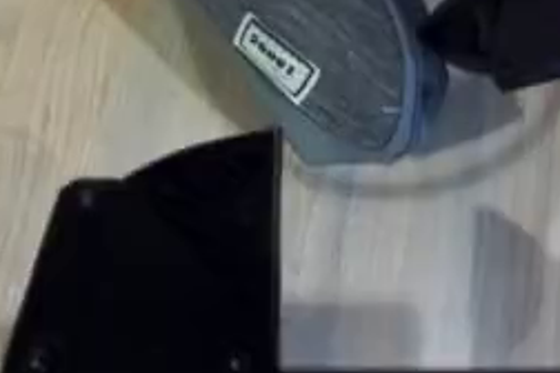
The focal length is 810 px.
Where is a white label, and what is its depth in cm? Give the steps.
Pixel: (287, 69)
Edge pixels: (240, 25), (310, 90)
Size in the image = sqrt((310 - 240)**2 + (90 - 25)**2) = 96 px
Actual size ~ 3.8 cm
Distance from the camera = focal length * actual size / size in the image = 810 * 3.8 / 96 = 32.1 cm
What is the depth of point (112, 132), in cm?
33.9
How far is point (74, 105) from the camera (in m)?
0.34
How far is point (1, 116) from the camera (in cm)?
33.6
